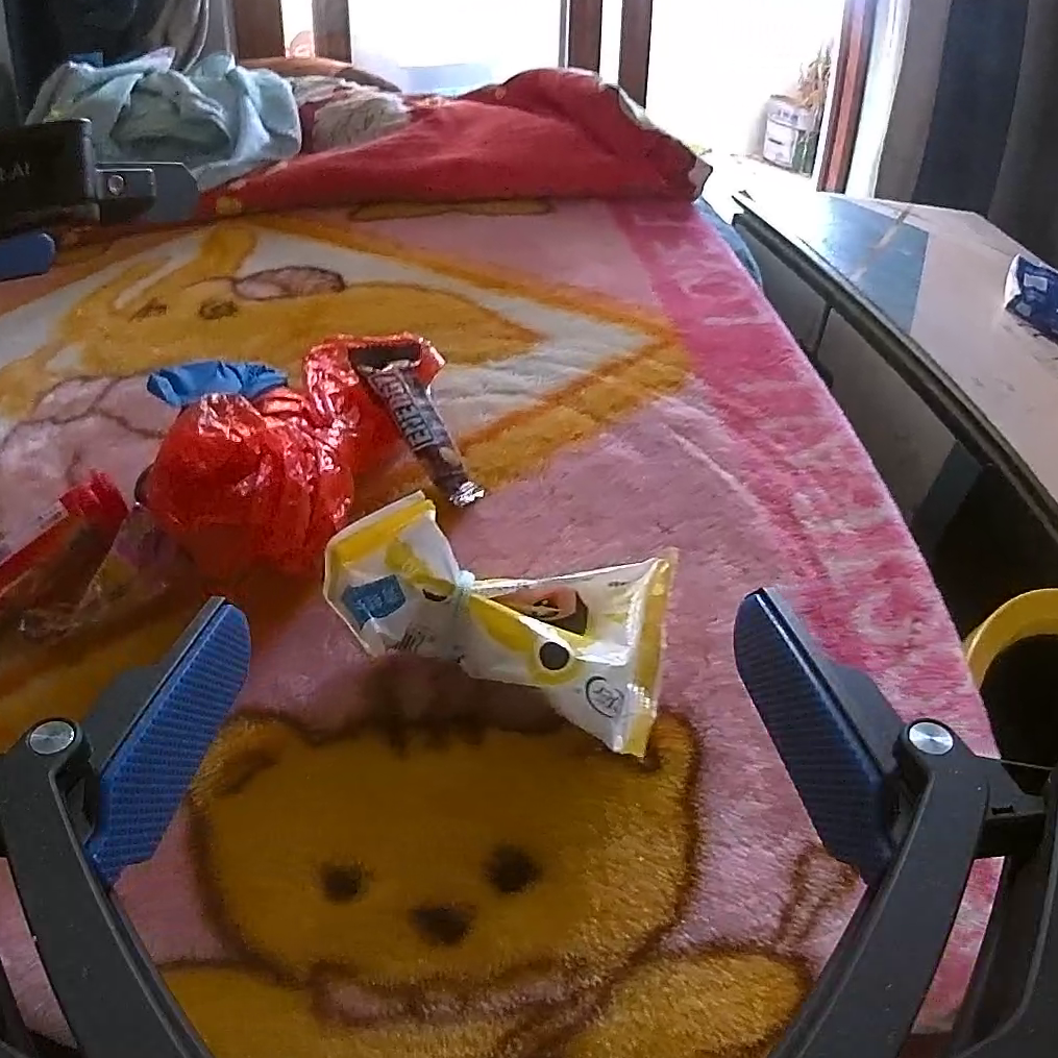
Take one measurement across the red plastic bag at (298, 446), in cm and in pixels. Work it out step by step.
True size ≈ 5.7 cm
Edge pixels: (226, 395), (355, 487)
Size in pixels = √((355 - 226)² + (487 - 395)²) = 158 px
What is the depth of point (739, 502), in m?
0.256
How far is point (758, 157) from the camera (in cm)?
266.2
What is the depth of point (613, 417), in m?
0.298
